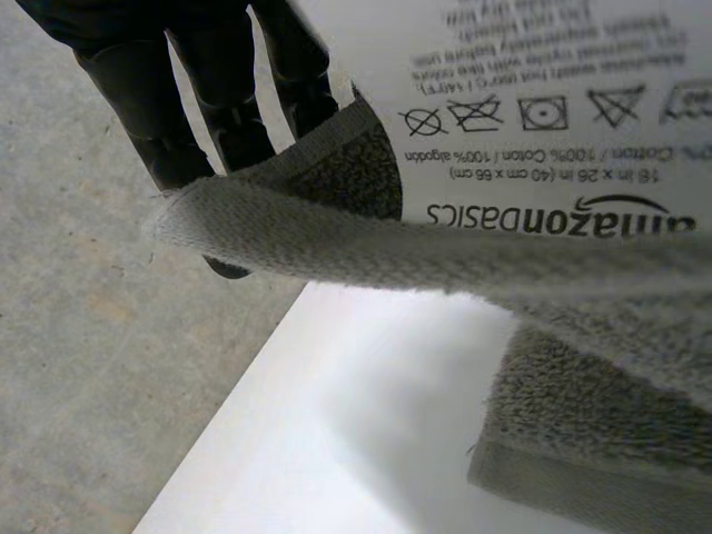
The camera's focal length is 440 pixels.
- pixel column 137, row 513 vs pixel column 339, row 435 closest: pixel column 339, row 435
- pixel column 76, row 335-pixel column 294, row 480 closer to camera: pixel column 294, row 480
- pixel column 168, row 274 depth (from camera): 45.2 cm
- pixel column 294, row 480 to pixel column 168, row 274 dist: 28.1 cm
- depth to pixel column 49, row 443: 40.7 cm
